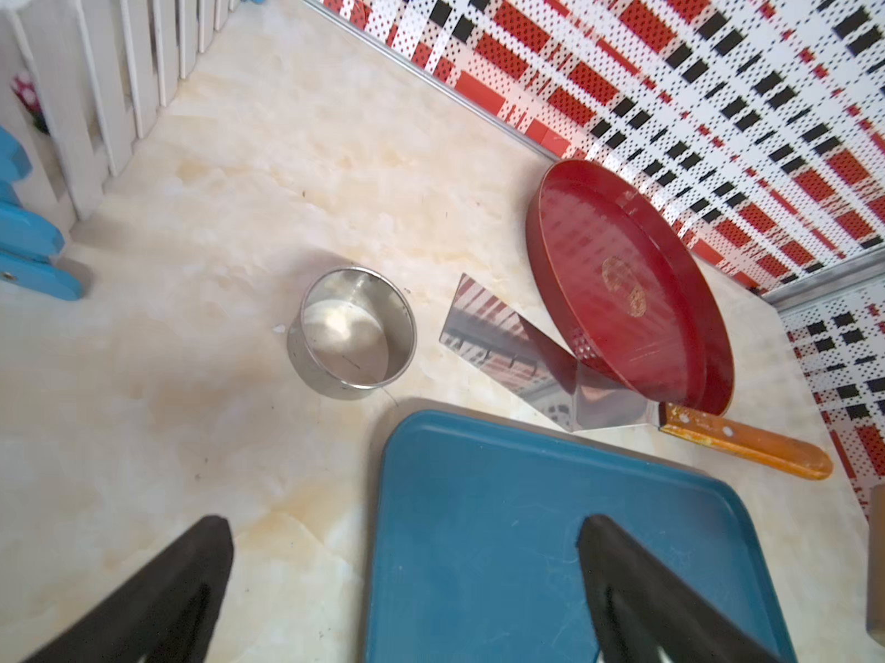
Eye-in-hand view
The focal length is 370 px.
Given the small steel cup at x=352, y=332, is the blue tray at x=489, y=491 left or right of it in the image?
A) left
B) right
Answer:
B
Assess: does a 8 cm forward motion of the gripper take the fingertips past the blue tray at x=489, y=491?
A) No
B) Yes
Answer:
A
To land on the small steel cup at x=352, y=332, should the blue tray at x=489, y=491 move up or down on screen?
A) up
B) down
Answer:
A
